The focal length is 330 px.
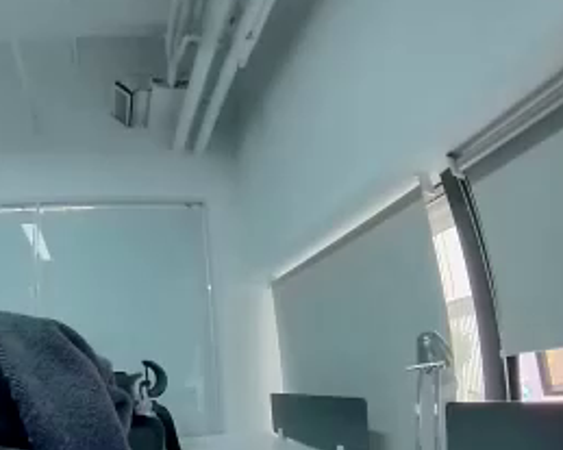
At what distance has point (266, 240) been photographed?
209.2 cm

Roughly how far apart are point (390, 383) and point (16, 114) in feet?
9.889

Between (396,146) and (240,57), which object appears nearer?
(396,146)

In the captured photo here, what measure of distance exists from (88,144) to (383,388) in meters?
2.433

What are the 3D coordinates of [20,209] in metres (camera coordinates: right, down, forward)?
(-1.690, -0.212, 1.784)

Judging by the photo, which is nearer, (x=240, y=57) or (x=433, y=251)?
(x=433, y=251)

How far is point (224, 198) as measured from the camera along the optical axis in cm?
252.2

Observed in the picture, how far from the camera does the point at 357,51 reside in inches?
57.30

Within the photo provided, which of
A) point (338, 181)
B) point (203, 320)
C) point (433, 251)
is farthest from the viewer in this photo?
point (203, 320)

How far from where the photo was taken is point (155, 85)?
2.261 meters

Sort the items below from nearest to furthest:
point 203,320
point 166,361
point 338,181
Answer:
point 338,181, point 166,361, point 203,320

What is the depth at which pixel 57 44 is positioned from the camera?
7.641 feet

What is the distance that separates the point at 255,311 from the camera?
2.234 metres

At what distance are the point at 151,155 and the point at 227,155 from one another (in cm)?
60.5

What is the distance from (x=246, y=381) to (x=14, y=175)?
7.232 feet

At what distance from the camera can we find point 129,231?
2070 millimetres

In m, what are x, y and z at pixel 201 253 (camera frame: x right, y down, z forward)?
(-0.541, 0.182, 2.241)

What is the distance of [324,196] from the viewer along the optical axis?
1.611 meters

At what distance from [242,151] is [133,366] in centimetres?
174.2

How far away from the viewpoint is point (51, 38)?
215.4 centimetres

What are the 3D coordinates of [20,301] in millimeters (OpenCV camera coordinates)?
(-1552, 383, 1530)

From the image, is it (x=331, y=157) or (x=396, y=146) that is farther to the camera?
(x=331, y=157)

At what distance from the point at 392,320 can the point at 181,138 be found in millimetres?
1867
